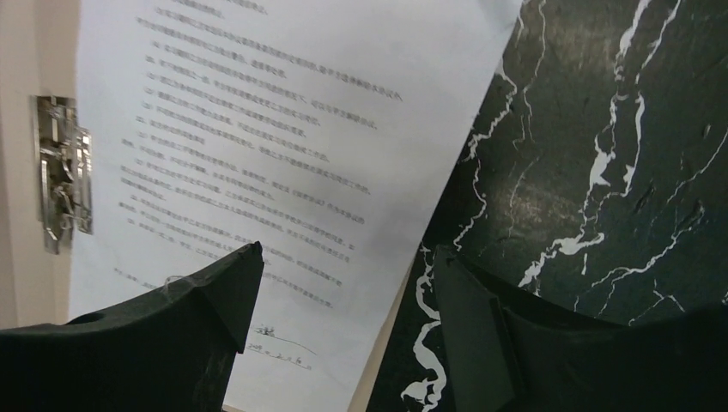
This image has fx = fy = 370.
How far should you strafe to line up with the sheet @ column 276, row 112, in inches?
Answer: Approximately 1.4 in left.
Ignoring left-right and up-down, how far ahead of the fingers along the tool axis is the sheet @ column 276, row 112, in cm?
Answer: 7.7 cm along the approach axis.
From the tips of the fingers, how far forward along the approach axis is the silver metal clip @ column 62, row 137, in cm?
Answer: Around 9.8 cm to go.
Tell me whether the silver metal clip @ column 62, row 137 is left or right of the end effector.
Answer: Left for the silver metal clip @ column 62, row 137.
